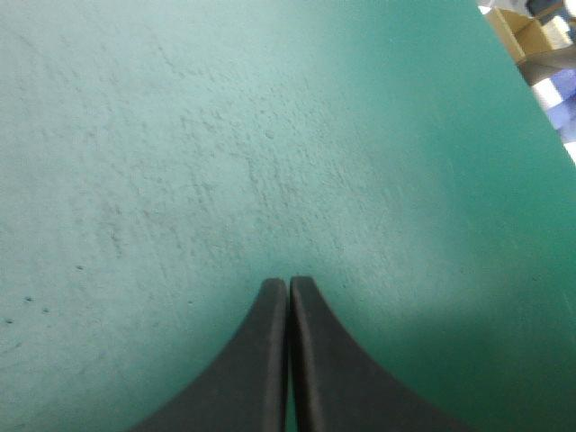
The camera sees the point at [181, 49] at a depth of 38.5 centimetres.
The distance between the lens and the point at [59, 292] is 24.6 centimetres.
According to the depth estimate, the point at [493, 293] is 45.9 centimetres from the camera.
